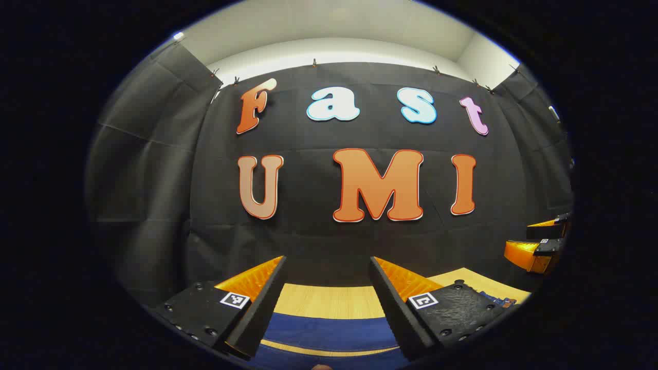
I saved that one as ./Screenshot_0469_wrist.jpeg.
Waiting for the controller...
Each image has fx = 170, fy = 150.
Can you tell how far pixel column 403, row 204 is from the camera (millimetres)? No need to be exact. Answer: 625
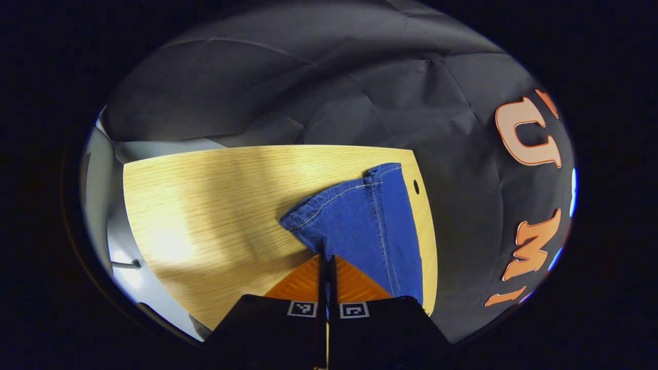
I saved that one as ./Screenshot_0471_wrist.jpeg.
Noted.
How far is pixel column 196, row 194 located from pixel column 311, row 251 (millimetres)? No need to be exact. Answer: 130
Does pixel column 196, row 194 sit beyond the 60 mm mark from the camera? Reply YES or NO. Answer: YES
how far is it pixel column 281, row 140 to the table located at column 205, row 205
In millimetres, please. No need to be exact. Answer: 811
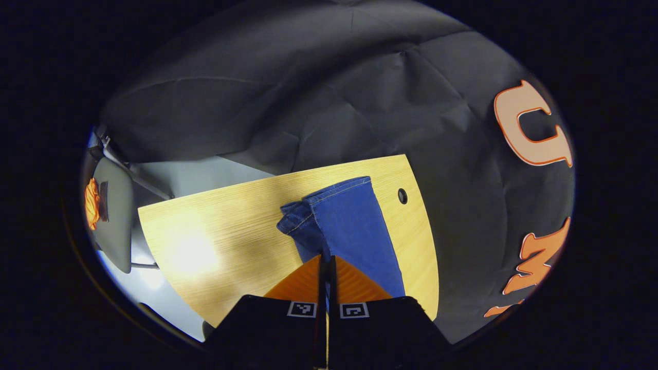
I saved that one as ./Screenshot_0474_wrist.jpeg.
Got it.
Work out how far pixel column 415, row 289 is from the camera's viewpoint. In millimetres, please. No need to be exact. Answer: 458
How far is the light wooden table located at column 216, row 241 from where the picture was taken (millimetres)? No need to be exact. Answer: 205
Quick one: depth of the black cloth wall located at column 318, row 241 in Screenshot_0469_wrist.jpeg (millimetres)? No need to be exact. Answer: 683
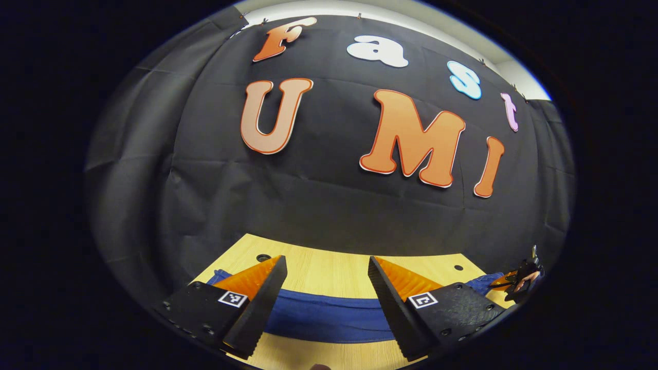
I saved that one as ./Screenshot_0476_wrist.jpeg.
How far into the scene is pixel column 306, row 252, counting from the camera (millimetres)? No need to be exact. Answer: 651
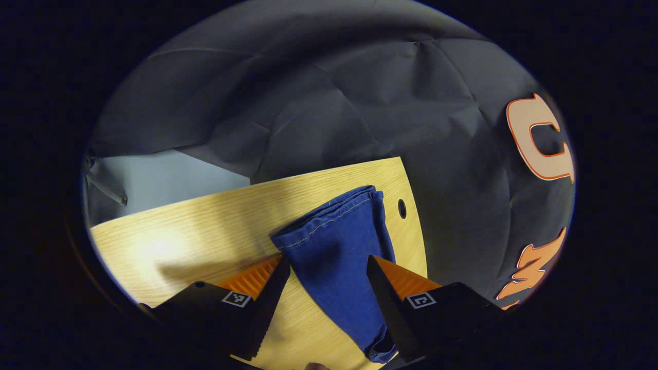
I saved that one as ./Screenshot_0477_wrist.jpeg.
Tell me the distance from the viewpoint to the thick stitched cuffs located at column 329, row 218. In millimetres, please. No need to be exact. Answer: 223
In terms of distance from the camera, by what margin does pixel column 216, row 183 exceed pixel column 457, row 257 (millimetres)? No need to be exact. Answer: 332
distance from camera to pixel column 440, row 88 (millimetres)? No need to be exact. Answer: 323
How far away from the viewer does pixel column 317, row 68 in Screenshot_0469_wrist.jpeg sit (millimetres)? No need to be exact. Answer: 690
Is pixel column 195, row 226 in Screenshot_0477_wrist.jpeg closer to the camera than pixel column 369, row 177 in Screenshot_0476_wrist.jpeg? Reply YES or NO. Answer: YES
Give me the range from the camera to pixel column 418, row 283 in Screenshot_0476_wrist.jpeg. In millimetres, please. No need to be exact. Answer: 87
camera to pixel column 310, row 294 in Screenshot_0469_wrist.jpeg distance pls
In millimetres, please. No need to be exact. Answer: 636
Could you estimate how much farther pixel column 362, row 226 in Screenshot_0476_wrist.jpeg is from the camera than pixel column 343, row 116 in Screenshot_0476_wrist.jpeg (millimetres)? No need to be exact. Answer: 145
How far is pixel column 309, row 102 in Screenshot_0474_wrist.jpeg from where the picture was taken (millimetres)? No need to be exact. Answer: 597
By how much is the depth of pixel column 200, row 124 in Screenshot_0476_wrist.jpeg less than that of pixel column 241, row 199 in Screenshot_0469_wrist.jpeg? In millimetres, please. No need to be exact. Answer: 247
